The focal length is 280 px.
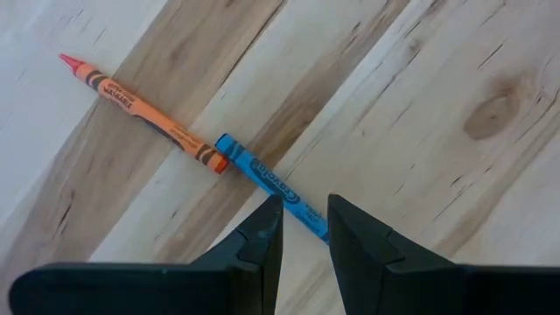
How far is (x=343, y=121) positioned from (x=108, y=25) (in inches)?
4.69

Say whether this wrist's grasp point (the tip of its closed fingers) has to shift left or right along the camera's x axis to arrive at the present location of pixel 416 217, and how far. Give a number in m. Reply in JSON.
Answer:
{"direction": "right", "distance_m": 0.056}

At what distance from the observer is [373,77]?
0.133m

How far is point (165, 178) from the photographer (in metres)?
0.139

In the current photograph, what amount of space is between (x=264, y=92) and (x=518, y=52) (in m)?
0.120

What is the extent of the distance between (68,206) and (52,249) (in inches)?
1.00

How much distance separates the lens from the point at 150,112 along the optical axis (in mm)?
132

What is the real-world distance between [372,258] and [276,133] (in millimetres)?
84

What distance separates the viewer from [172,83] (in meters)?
0.134

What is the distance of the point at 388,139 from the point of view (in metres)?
0.136

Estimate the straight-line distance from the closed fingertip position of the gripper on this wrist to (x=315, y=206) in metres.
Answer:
0.031

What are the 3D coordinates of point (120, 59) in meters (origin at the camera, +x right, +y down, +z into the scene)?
(-0.076, -0.047, 0.133)

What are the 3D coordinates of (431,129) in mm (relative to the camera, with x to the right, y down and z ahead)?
(72, -14, 135)

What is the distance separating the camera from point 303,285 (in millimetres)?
144

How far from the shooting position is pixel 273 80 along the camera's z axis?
133 mm

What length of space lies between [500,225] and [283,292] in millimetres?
113

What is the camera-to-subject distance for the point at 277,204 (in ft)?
0.305

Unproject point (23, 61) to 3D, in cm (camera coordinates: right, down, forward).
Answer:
(-12.3, -4.7, 13.4)

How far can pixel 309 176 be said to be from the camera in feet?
0.453

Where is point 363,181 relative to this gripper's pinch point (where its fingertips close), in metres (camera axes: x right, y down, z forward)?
(0.030, -0.008, 0.029)

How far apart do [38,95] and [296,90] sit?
12.4cm

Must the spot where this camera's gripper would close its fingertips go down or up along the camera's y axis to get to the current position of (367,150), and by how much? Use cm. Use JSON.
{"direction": "up", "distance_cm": 2.4}
